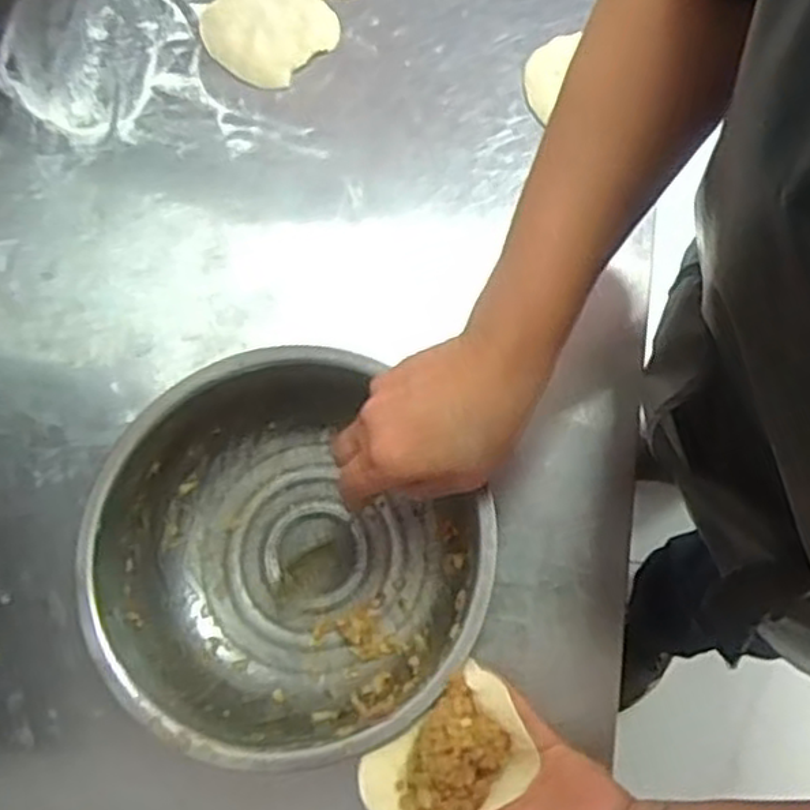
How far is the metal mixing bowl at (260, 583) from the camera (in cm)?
54.5
